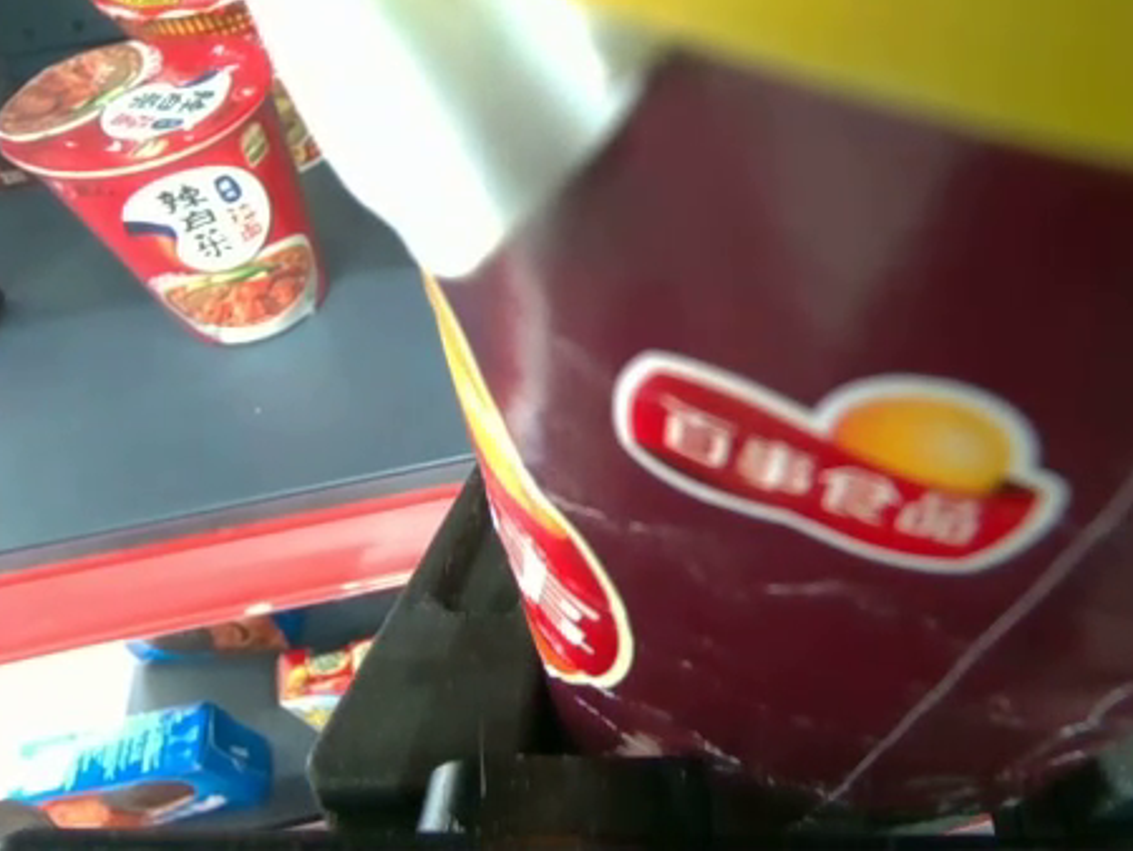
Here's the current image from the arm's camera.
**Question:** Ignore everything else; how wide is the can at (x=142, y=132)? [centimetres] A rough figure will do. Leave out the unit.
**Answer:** 8

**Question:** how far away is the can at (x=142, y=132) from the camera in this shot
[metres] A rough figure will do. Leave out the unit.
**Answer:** 0.29

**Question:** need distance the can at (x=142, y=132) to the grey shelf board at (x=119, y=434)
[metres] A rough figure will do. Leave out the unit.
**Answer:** 0.12

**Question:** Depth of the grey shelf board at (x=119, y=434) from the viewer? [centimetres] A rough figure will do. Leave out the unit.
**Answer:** 34

